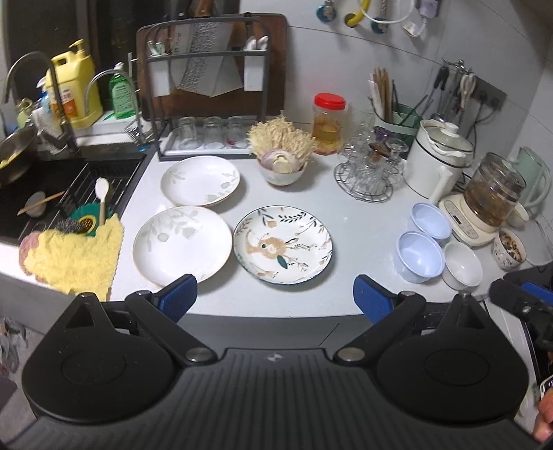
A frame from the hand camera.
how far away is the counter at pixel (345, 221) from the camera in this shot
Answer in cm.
55.7
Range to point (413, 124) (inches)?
26.6
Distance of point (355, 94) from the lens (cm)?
70.3
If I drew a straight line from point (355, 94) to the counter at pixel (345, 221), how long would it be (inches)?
16.6
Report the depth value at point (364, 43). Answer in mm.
586
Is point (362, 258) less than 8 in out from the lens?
No
